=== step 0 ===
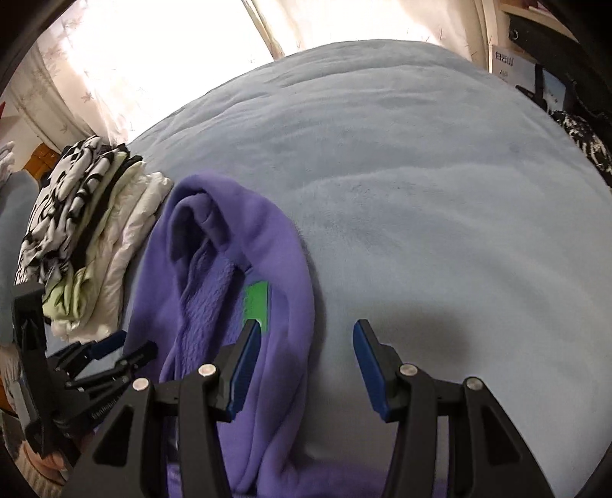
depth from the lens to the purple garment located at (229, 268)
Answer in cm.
17.8 cm
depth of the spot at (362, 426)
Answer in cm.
11.7 cm
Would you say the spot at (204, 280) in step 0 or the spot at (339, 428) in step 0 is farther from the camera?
the spot at (204, 280) in step 0
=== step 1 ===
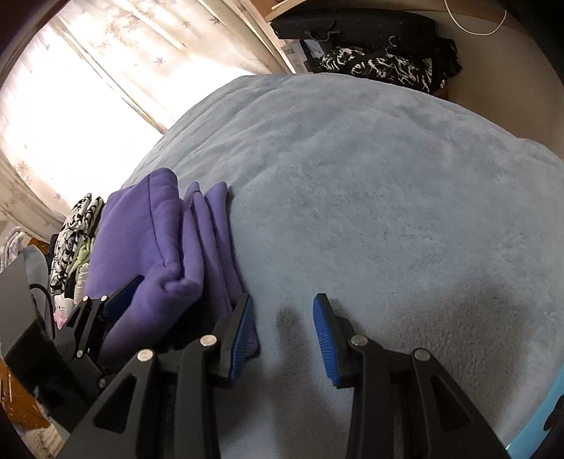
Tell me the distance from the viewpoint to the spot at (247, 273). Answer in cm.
19.0 cm
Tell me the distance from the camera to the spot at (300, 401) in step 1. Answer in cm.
10.6 cm
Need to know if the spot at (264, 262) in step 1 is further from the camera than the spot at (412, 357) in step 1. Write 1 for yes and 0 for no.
1
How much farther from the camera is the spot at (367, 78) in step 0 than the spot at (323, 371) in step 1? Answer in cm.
21.4 cm
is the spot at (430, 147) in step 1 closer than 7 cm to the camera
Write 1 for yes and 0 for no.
0
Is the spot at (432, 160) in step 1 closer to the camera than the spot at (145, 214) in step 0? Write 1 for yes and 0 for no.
1
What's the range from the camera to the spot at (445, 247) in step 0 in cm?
15.7 cm
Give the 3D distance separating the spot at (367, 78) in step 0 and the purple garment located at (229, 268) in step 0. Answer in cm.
41.2 cm
